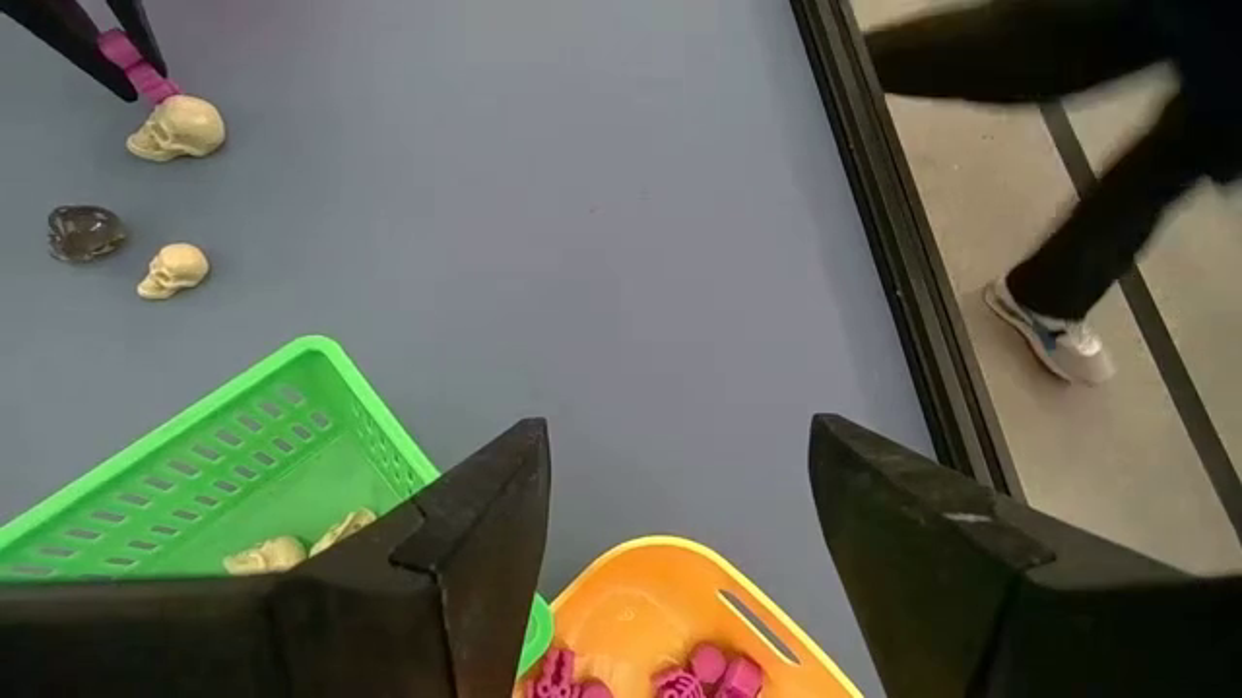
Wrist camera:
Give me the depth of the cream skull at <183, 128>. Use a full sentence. The range from the camera to the cream skull at <183, 128> is 9.4 in.
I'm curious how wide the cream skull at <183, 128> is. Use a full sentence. The real-world width of the cream skull at <183, 128> is close to 0.8 in.
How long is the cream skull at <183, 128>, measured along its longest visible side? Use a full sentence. Lengthwise, the cream skull at <183, 128> comes in at around 1.3 in.
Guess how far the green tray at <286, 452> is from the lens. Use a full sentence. The photo places the green tray at <286, 452> at a depth of 8.3 in.
